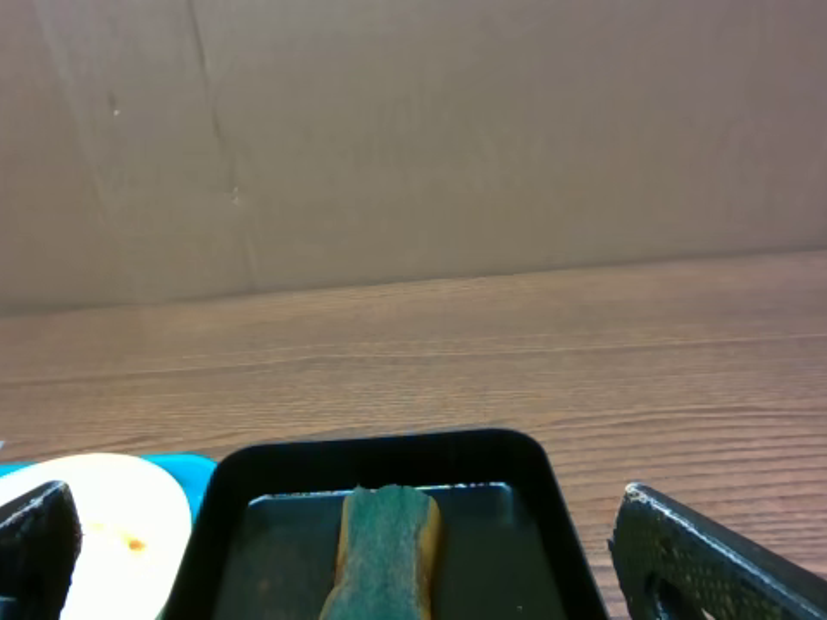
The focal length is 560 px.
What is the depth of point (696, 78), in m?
0.523
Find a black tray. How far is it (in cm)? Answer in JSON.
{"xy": [262, 548], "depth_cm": 31.6}
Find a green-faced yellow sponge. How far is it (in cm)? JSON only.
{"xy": [388, 515], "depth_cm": 28.9}
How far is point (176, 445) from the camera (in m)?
0.421
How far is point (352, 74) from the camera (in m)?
0.542
